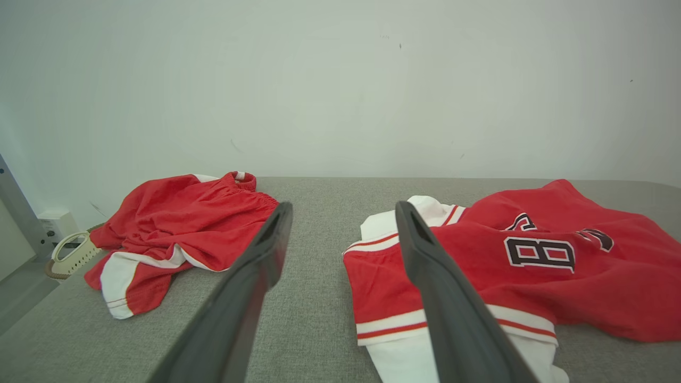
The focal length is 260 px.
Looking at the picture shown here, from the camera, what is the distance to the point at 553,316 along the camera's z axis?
0.618 ft

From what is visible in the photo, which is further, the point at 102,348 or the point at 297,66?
the point at 297,66

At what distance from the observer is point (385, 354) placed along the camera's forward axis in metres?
0.172

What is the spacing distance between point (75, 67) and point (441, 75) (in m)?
0.824

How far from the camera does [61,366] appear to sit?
0.598 ft

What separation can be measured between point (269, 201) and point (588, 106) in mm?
740

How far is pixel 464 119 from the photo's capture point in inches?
23.37

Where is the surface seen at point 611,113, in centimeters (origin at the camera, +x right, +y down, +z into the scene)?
(64.3, -16.7, 58.0)

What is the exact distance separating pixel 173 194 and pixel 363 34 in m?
0.463

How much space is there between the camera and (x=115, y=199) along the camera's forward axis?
26.64 inches

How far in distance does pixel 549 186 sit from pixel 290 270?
1.247 feet

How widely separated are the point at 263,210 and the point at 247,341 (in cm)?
25.4

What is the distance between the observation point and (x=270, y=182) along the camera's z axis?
0.463m

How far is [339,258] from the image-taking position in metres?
0.267

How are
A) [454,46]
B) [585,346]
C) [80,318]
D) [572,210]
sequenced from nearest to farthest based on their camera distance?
[585,346] → [80,318] → [572,210] → [454,46]

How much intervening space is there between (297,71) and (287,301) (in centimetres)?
48.4

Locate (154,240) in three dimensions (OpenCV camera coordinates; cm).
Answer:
(-19.0, 5.8, 26.2)

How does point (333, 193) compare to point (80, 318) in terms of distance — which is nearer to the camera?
point (80, 318)

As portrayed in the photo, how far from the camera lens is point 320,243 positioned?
0.289m

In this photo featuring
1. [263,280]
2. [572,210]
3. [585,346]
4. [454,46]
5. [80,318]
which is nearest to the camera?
[263,280]

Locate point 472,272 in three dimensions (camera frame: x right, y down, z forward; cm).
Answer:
(10.9, 7.3, 21.1)

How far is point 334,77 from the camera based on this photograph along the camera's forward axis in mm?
564

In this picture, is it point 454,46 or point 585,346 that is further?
point 454,46
